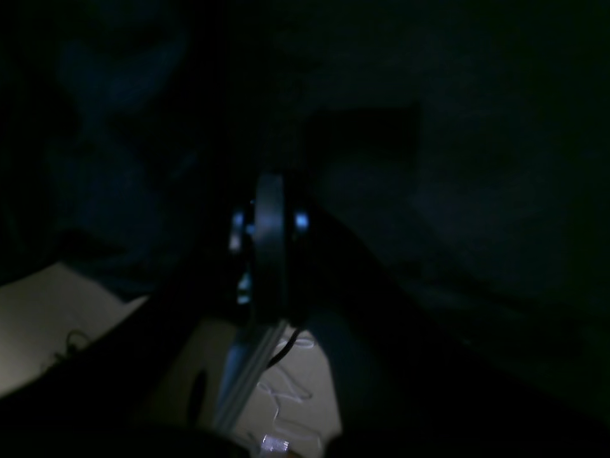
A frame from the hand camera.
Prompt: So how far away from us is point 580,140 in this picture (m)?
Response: Approx. 0.10 meters

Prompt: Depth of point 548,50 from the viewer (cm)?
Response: Approx. 10 centimeters

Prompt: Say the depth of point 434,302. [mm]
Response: Approx. 137 millimeters

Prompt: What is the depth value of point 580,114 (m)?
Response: Approx. 0.10 meters

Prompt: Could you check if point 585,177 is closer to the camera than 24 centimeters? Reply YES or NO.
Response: YES

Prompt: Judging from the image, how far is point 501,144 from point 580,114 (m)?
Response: Approx. 0.02 meters

